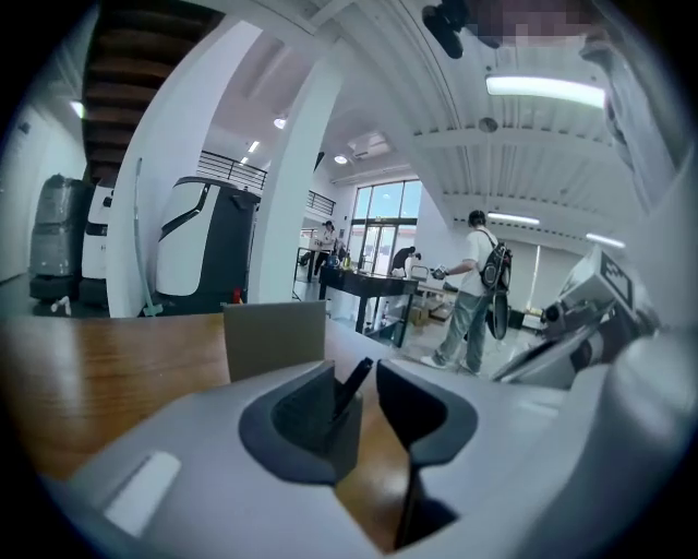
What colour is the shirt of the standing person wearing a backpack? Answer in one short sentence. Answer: The shirt is white.
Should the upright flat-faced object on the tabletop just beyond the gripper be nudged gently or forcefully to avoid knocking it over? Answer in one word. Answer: Gently
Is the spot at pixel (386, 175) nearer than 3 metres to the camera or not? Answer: no
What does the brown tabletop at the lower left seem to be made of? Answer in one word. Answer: Wood
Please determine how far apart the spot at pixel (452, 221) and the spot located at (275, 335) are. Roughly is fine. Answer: 5.5 metres
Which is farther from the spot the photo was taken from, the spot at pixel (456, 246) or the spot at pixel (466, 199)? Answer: the spot at pixel (456, 246)
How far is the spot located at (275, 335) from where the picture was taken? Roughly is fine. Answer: 0.1 metres
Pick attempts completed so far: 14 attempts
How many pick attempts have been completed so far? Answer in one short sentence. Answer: So far, 14 attempts have been completed.
